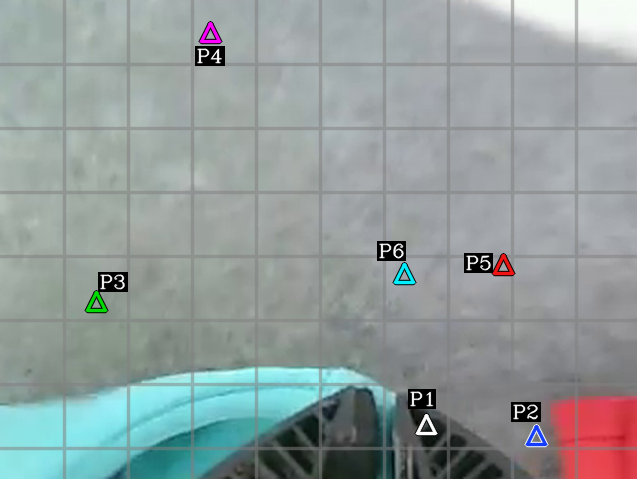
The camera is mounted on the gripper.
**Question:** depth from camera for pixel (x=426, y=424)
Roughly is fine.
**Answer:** 0.13 meters

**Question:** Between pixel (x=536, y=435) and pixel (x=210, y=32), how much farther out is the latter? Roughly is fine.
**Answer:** 0.08 meters

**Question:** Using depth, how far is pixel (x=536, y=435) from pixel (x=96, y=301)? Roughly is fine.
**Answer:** 0.21 meters

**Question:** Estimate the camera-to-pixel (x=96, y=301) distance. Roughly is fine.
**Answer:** 0.38 meters

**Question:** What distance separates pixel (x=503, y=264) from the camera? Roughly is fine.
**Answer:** 0.40 meters

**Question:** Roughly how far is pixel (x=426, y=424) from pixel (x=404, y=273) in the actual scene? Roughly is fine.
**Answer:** 0.27 meters

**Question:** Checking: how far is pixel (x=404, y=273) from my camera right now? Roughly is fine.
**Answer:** 0.40 meters

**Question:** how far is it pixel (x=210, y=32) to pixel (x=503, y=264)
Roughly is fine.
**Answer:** 0.19 meters

